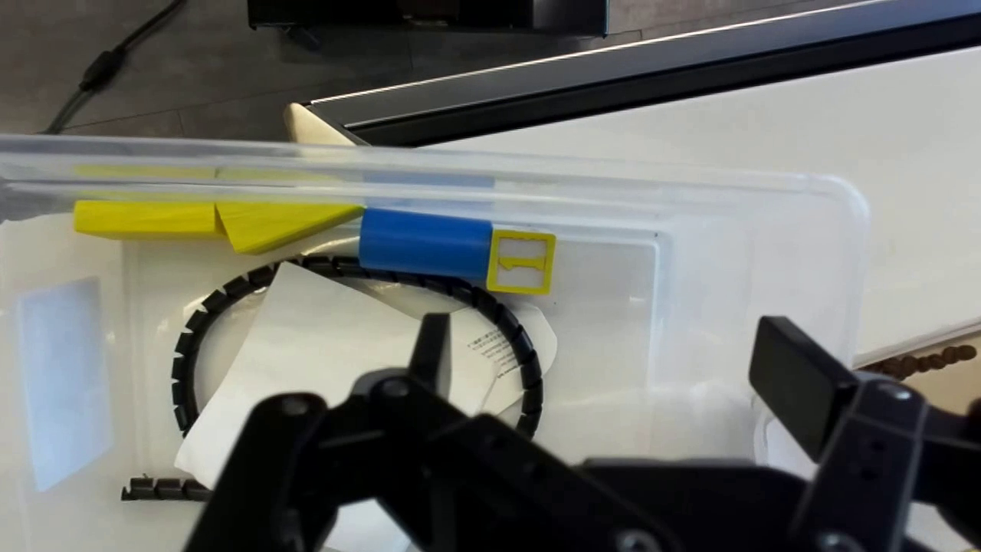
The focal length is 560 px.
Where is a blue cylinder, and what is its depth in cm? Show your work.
Location: (424, 244)
Edges: (360, 237), (489, 251)
Span in pixels = √((489 − 360)² + (251 − 237)²) = 130 px
True span ≈ 5.9 cm
Distance from the camera = focal length × true span / span in pixels = 560 × 5.9 / 130 = 25.4 cm
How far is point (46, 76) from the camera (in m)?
1.067
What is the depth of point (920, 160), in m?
0.299
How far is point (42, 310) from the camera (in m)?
0.244
